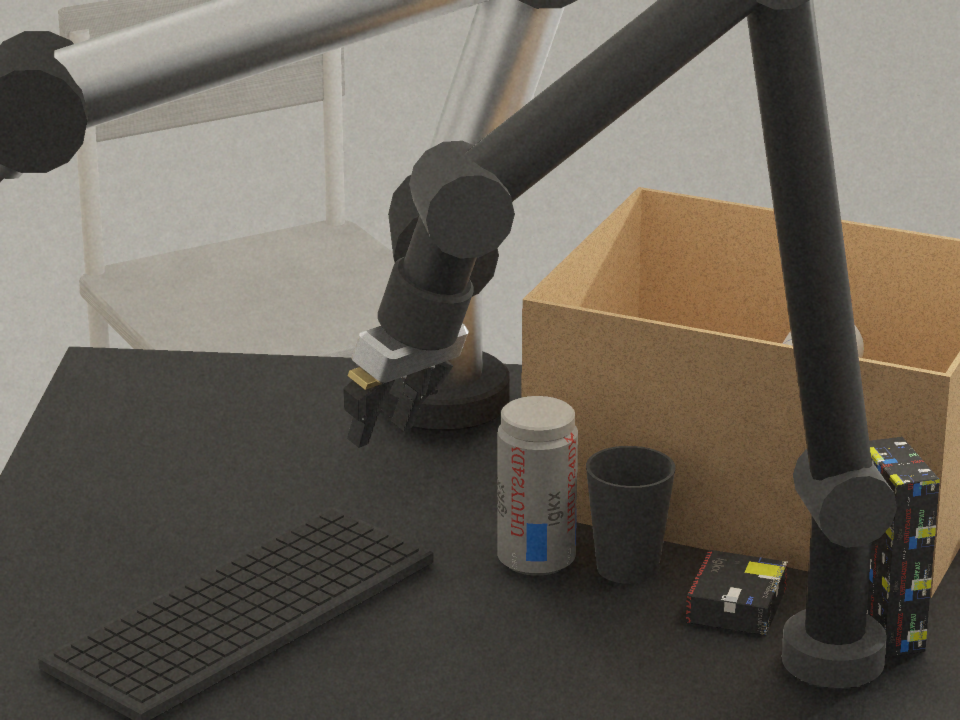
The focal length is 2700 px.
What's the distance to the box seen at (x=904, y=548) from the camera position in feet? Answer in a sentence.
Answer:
The depth of the box seen at (x=904, y=548) is 7.5 feet.
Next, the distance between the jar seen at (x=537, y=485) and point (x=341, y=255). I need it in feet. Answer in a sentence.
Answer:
The segment joining the jar seen at (x=537, y=485) and point (x=341, y=255) has a length of 5.0 feet.
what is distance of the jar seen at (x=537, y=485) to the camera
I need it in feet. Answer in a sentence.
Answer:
Along the camera's viewing axis, the jar seen at (x=537, y=485) is 7.9 feet out.
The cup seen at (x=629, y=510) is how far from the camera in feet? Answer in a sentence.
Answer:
The z-distance from the camera to the cup seen at (x=629, y=510) is 7.9 feet.
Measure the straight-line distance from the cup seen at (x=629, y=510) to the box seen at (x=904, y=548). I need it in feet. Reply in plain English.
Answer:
Straight-line distance, the cup seen at (x=629, y=510) to the box seen at (x=904, y=548): 0.8 feet.
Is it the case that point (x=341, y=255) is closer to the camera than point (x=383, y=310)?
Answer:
no
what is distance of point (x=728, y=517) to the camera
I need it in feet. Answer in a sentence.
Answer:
Along the camera's viewing axis, point (x=728, y=517) is 8.1 feet out.
